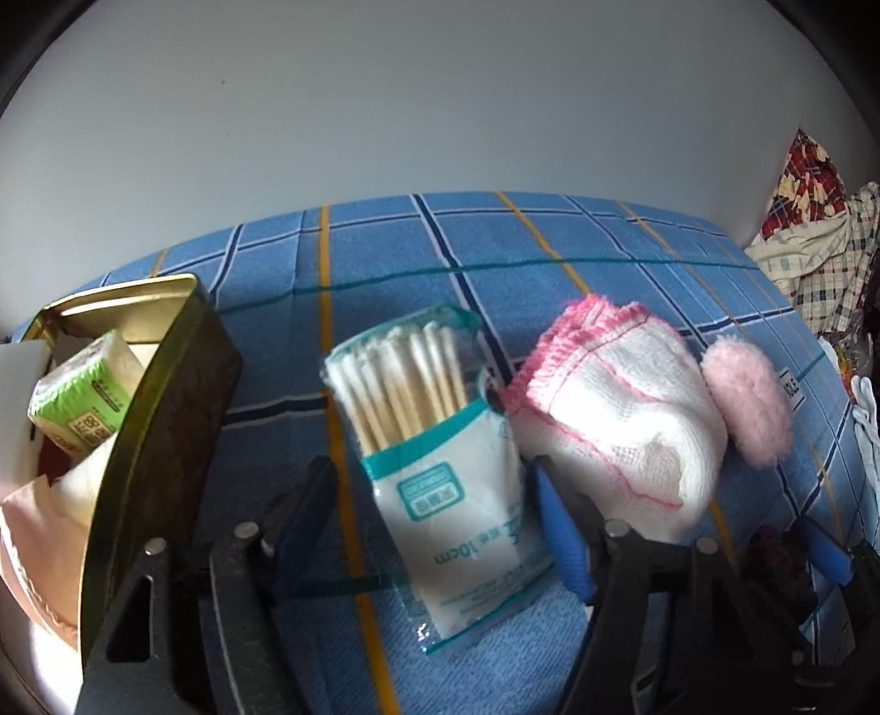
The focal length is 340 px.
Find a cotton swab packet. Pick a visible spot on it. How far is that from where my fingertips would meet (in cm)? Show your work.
Where the fingertips would meet: at (429, 463), depth ≈ 13.1 cm
Cotton swab packet: at (440, 468), depth ≈ 9.6 cm
Forward = object depth - fingertip depth = 9.6 - 13.1 = -3.5 cm
Right of the fingertips ≈ 0.3 cm
Down from the fingertips ≈ -0.8 cm
Straight-line distance = √(forward² + right² + down²) = √((-3.5)² + 0.3² + (-0.8)²) = 3.6 cm
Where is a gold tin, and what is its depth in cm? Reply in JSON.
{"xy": [165, 385], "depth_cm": 9.2}
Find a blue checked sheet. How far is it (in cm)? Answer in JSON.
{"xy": [385, 264], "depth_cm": 20.0}
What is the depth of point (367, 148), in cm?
22.7
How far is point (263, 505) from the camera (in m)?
0.110
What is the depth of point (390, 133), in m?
0.220
